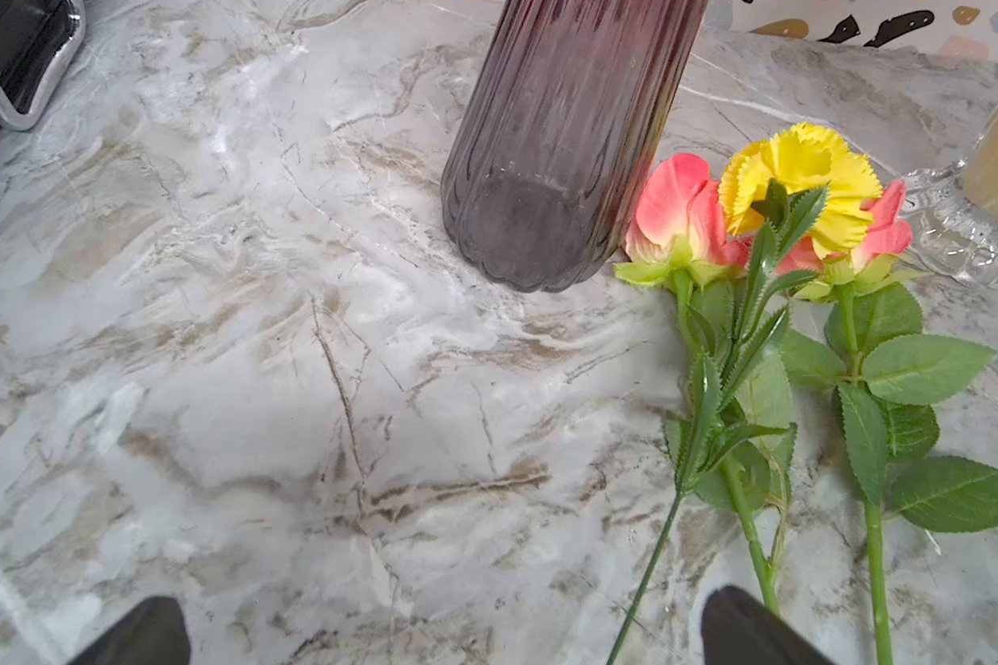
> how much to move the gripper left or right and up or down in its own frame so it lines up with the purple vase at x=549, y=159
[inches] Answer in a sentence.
The in-plane displacement from the gripper axis to the purple vase at x=549, y=159 amounts to 1.8in right and 1.5in up.
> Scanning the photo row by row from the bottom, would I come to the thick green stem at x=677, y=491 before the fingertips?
No.
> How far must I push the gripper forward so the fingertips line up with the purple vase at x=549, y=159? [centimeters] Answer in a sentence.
To be level with the purple vase at x=549, y=159, the gripper must still advance 17.1cm.
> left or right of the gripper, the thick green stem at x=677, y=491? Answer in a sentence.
To grasp the thick green stem at x=677, y=491, the jaws have to slide right.
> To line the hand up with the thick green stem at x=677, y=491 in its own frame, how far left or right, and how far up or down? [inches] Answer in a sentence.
The in-plane displacement from the gripper axis to the thick green stem at x=677, y=491 amounts to 4.1in right and 3.4in down.
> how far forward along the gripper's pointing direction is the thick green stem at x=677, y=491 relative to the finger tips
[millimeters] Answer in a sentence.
Along the gripper's pointing direction, the thick green stem at x=677, y=491 lies ahead of the fingertips by 117mm.
